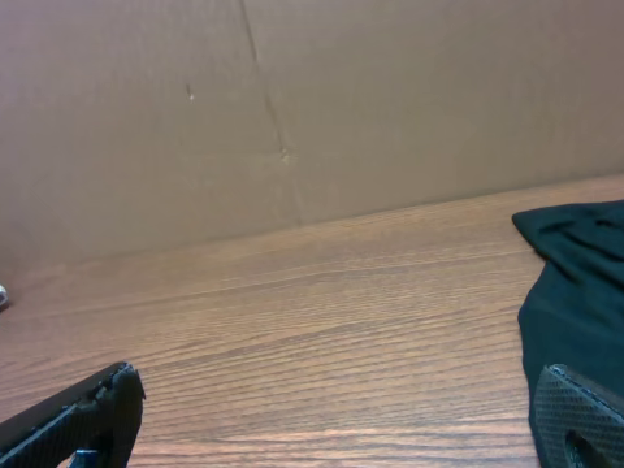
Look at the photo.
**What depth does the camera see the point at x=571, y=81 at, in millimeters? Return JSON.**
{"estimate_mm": 519}

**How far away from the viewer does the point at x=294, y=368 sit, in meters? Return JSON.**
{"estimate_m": 0.374}

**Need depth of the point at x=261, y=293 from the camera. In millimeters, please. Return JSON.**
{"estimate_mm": 503}

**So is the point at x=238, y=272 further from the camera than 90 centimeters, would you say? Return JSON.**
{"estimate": false}

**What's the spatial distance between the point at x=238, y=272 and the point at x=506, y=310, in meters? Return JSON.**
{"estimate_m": 0.335}

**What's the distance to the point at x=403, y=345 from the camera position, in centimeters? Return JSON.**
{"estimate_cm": 36.6}

